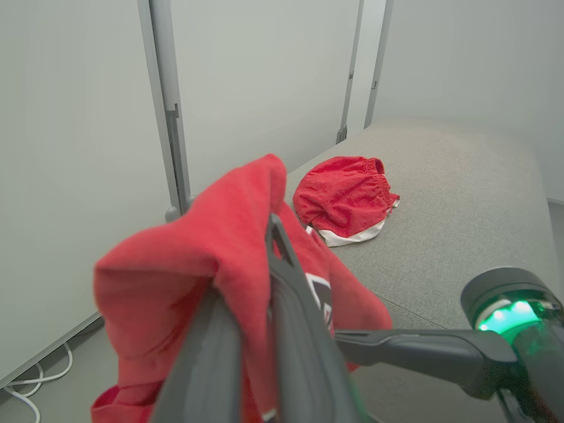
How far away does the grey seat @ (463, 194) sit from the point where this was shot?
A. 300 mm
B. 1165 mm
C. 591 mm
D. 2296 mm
C.
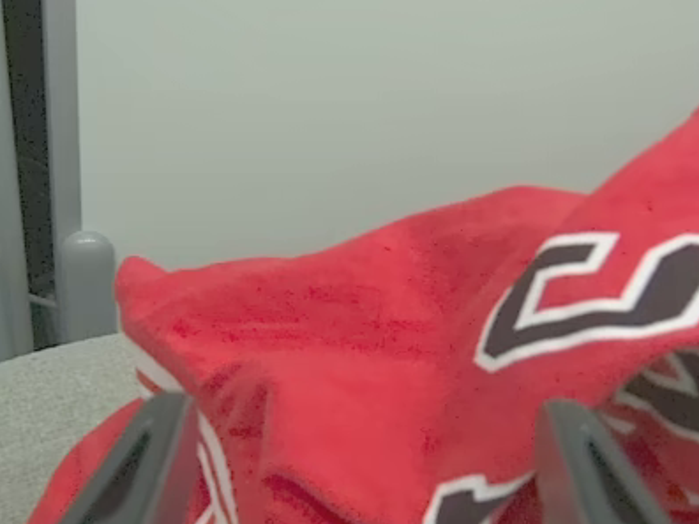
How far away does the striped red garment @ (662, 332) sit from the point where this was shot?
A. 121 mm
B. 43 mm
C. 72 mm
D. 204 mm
A.
